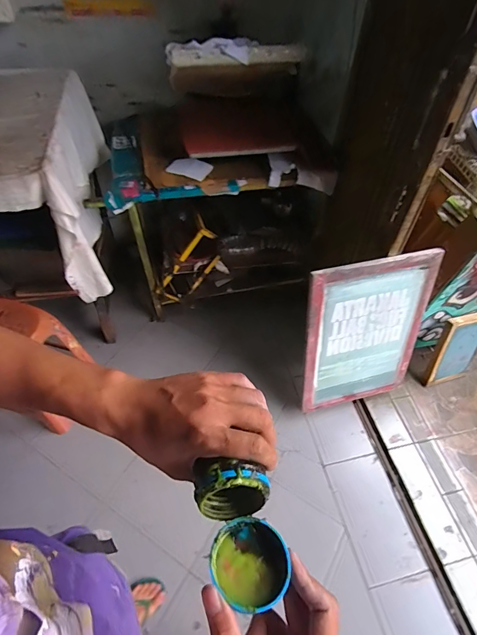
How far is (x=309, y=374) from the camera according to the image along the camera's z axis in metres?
1.37

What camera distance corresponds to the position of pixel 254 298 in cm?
178.8

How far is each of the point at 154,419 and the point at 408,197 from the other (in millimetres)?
1039

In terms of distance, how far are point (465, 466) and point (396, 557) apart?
477mm

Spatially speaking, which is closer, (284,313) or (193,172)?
(193,172)

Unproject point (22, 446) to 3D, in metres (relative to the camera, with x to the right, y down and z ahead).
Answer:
(-0.866, 0.519, 1.448)

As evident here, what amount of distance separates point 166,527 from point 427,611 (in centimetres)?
91.7

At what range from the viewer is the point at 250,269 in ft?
5.67

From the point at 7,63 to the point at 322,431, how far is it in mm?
1898

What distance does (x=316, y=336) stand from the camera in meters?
1.28

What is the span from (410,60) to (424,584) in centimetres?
164.5

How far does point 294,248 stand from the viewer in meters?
1.64

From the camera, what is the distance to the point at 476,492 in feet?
4.57

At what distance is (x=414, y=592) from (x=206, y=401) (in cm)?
138.2

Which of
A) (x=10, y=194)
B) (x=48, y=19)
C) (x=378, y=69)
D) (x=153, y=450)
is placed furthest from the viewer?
(x=48, y=19)

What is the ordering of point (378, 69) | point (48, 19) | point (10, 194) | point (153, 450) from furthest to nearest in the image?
point (48, 19) → point (378, 69) → point (10, 194) → point (153, 450)

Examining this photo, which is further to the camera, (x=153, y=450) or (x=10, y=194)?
(x=10, y=194)

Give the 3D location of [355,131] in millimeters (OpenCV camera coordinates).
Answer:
(415, -660, 1283)

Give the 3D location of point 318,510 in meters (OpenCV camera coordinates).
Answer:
(0.301, 0.730, 1.365)

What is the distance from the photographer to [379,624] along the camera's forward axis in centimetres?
115.5

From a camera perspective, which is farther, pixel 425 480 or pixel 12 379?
pixel 425 480

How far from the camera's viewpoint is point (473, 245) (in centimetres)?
119.9

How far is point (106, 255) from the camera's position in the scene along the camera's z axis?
6.795 feet
